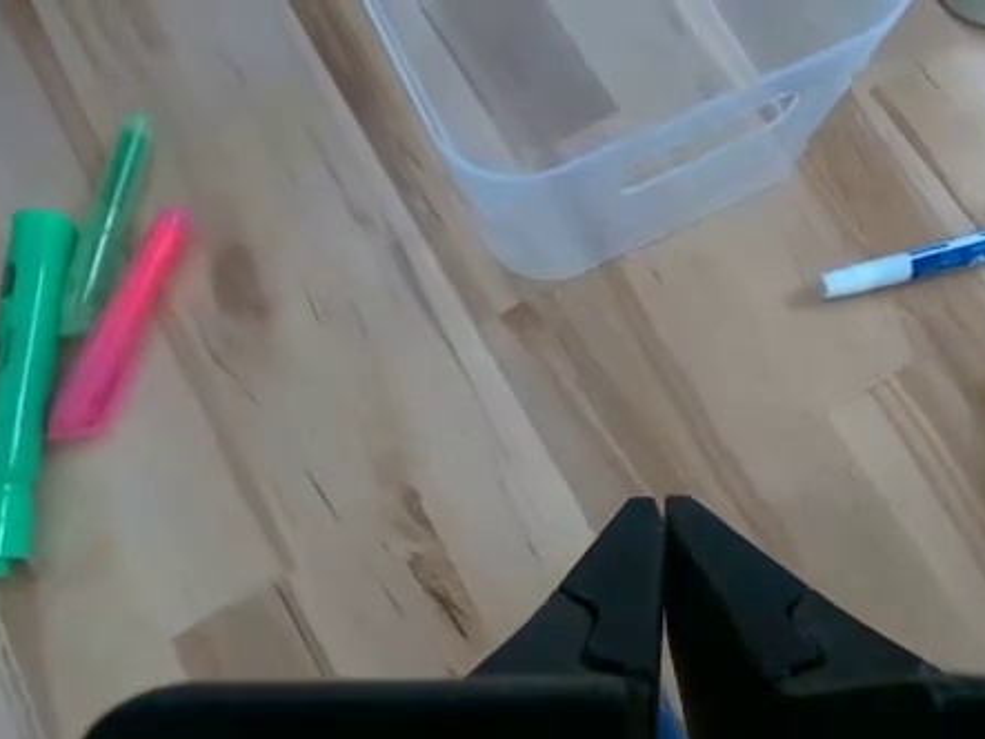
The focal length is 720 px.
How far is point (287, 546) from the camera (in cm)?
23.2
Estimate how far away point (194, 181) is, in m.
0.27
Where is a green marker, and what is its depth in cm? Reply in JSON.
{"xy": [43, 230], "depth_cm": 24.3}
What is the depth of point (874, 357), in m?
0.25
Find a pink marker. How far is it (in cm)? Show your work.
Position in the image: (92, 388)
Opposite edges: (67, 439), (187, 217)
Size in the image = sqrt((187 - 67)**2 + (439 - 217)**2) = 252 px
Real size ~ 8.6 cm
Distance from the camera = focal length * real size / size in the image = 720 * 8.6 / 252 = 24.6 cm
